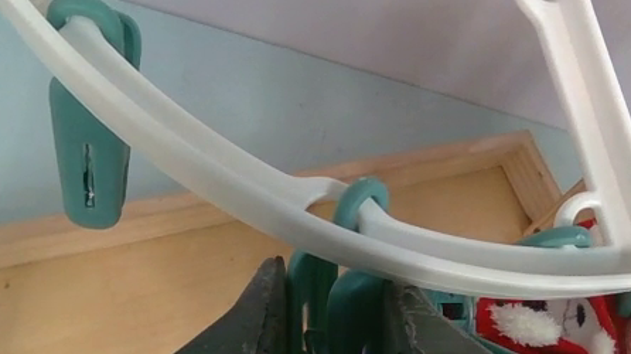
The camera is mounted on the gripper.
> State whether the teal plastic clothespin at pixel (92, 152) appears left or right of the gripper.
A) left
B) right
A
